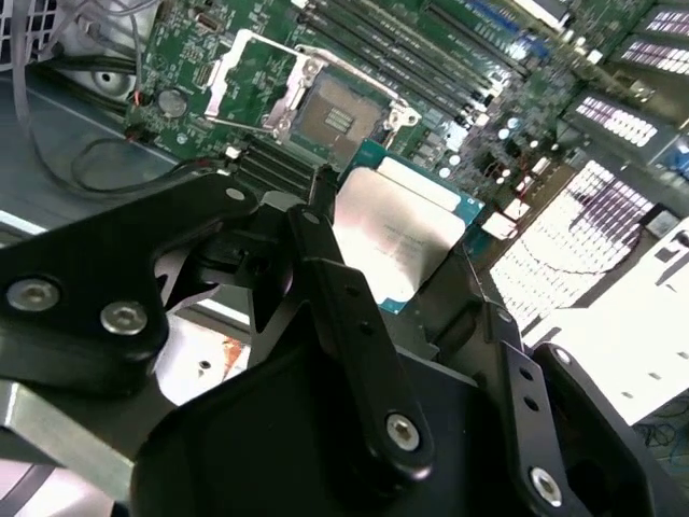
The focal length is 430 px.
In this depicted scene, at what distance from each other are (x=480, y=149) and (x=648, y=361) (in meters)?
0.36

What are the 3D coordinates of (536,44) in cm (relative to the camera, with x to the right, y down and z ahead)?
(13.4, -14.6, 29.2)

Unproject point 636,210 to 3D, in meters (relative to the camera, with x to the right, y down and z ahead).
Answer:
(0.169, -0.026, 0.243)

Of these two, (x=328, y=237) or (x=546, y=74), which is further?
(x=546, y=74)

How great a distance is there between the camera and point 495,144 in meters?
0.33

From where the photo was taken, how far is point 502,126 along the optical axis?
32.1 centimetres

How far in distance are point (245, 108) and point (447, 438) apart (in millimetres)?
295

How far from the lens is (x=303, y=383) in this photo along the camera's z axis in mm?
73

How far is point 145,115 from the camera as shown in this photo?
319mm

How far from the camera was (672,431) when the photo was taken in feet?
5.99

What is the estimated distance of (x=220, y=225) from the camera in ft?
0.33

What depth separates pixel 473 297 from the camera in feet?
0.41

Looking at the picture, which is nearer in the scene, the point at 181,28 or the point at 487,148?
the point at 181,28

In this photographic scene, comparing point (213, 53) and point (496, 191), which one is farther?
point (496, 191)

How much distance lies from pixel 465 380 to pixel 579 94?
0.974 ft

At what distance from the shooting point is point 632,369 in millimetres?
497

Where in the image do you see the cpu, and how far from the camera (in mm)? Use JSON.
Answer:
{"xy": [396, 231], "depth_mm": 144}

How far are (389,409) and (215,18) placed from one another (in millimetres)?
301
